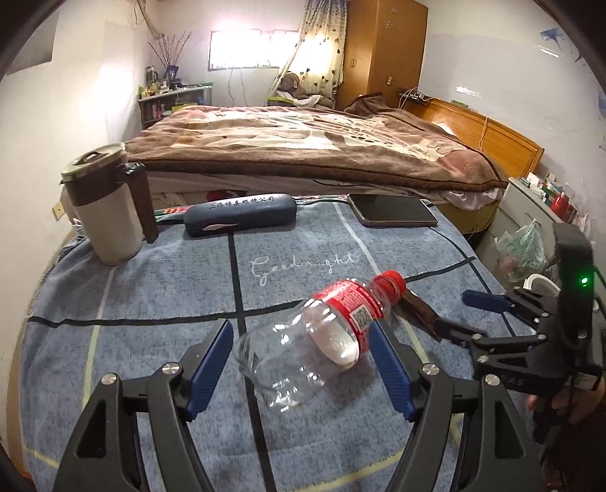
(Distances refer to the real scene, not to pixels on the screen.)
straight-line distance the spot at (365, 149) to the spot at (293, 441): 38.1 inches
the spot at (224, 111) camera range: 51.0 inches
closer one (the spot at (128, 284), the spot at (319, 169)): the spot at (128, 284)
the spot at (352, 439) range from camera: 5.1 inches
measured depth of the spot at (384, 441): 5.1 inches
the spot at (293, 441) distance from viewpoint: 5.1 inches
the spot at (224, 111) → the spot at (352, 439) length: 68.1 inches
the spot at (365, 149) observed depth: 33.5 inches
